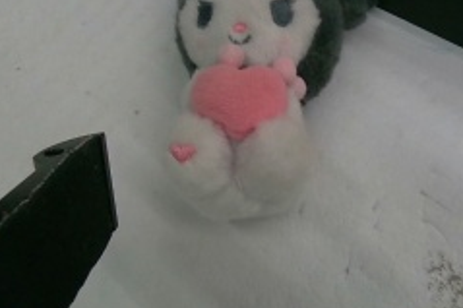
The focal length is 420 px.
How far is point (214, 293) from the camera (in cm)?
15.0
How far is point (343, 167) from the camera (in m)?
0.170
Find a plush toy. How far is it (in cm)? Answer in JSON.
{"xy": [268, 10], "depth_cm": 14.3}
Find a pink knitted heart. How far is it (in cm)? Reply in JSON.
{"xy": [237, 95], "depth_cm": 12.6}
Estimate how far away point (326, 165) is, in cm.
17.1
